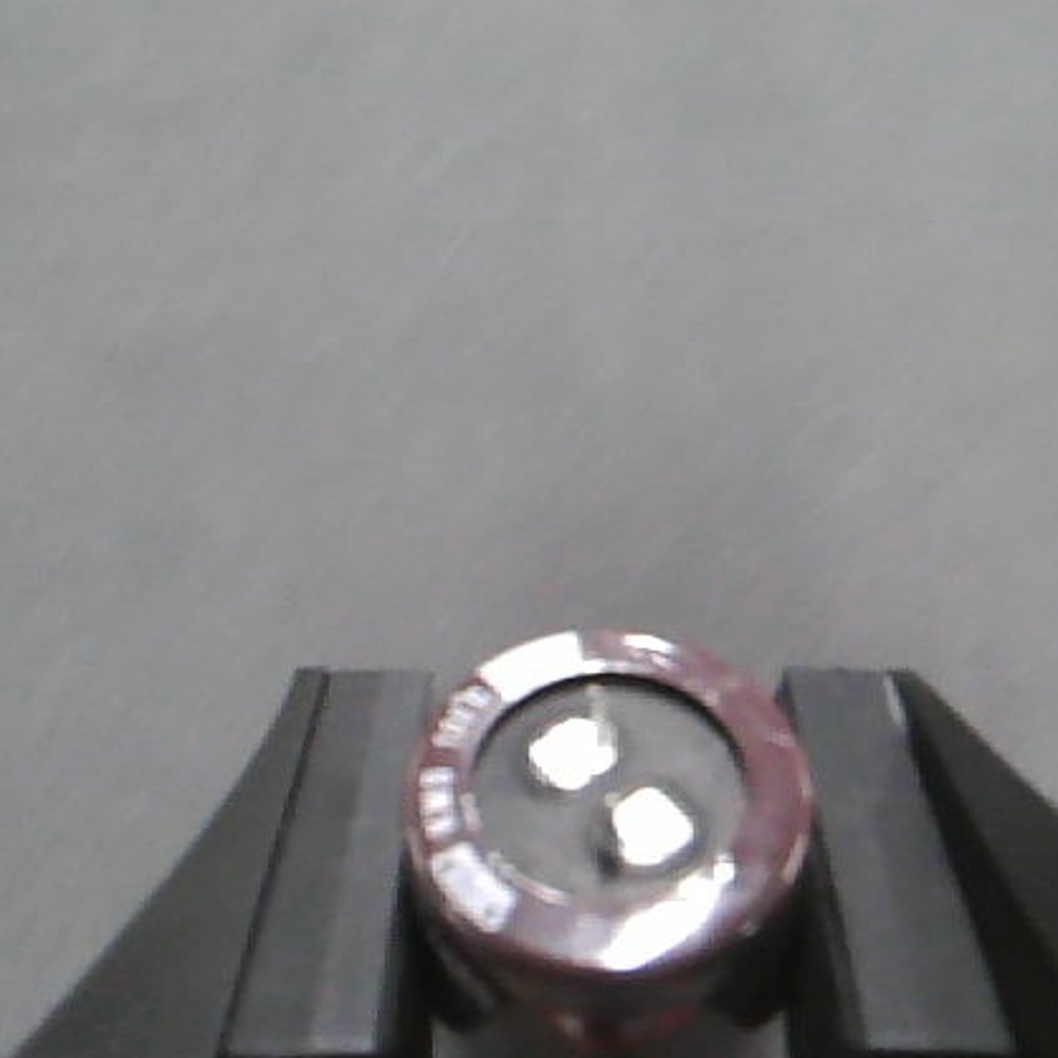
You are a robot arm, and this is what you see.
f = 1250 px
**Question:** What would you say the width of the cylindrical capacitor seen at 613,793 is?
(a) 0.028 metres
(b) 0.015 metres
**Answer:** a

